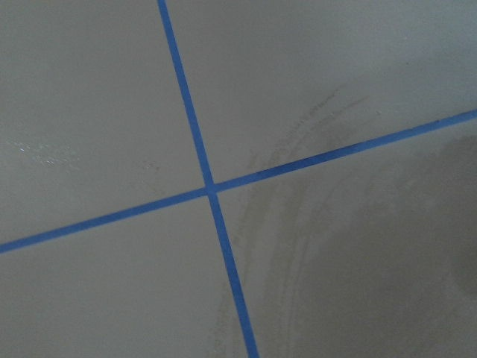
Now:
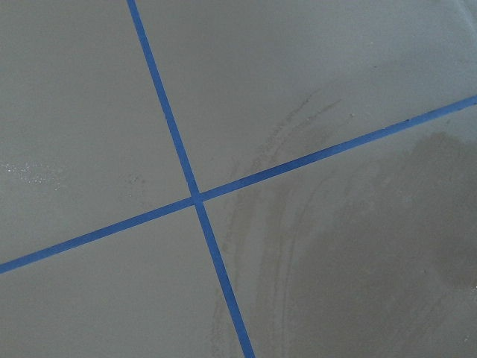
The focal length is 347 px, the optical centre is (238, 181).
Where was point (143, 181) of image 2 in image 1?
[157, 167]
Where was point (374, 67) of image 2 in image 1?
[405, 62]
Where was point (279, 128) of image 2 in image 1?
[301, 121]
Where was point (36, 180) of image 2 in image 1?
[49, 159]
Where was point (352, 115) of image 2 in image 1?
[378, 112]
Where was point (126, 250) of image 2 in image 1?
[136, 237]
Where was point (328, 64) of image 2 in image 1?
[356, 56]
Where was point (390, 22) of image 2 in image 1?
[425, 15]
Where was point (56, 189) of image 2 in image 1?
[68, 170]
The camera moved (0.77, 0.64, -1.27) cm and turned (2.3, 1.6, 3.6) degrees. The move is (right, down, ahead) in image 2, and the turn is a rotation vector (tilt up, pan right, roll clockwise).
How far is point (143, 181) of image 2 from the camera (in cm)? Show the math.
Same point in image 1: (157, 167)
Lens distortion: small
Without the rotation = (157, 167) rotated by (-2.3, -1.6, -3.6) degrees = (146, 186)
Shift in y = 186 - 181 = 5 px, too small to triangulate
Depth ≈ 40.3 cm
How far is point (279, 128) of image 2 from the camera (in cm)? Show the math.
Same point in image 1: (301, 121)
Lens distortion: small
Without the rotation = (301, 121) rotated by (-2.3, -1.6, -3.6) degrees = (287, 132)
Shift in x = 287 - 279 = 8 px, too small to triangulate
Depth ≈ 41.2 cm
